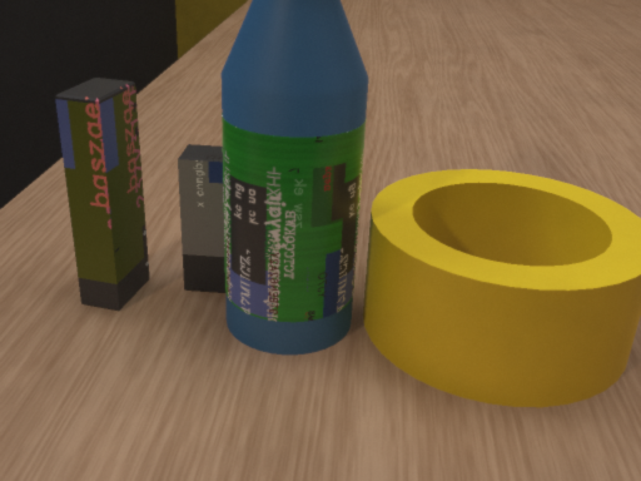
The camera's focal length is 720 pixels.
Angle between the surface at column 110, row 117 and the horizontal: 90 degrees
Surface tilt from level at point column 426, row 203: 90 degrees
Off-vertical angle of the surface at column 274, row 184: 0 degrees
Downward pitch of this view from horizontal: 27 degrees
